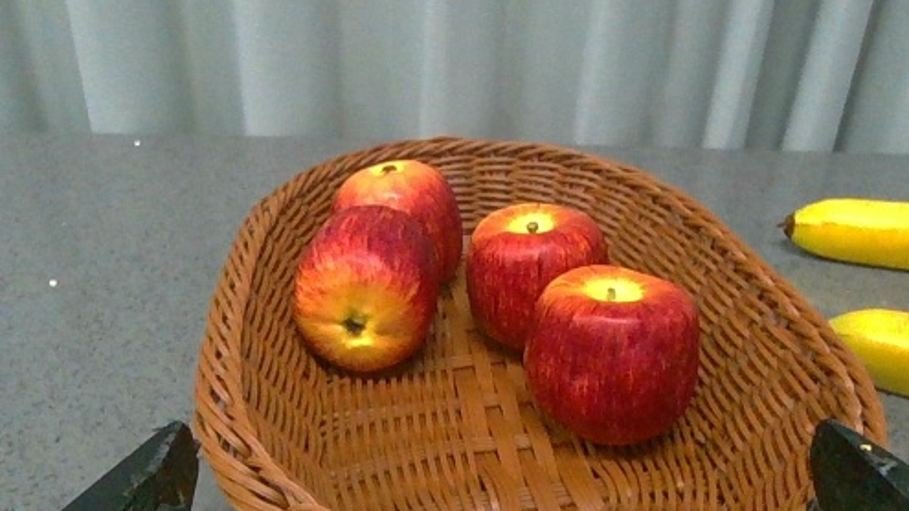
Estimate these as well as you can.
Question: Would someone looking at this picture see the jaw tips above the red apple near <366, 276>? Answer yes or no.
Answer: No

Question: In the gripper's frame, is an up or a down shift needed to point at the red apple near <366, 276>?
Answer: down

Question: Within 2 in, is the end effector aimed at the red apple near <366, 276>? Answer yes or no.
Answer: No

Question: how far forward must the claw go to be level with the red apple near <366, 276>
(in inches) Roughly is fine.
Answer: 8

